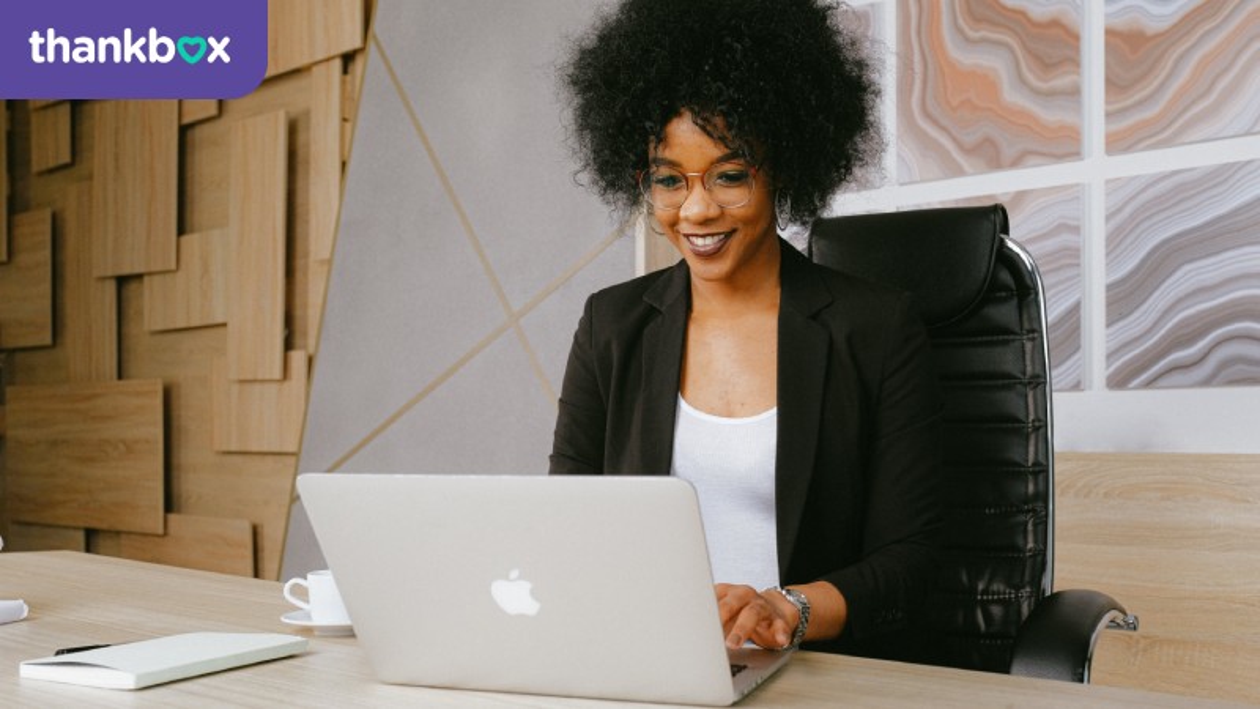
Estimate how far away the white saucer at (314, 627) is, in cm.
131.5
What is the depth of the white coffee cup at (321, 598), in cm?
131.0
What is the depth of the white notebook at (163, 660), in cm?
111.5
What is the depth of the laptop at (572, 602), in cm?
96.5
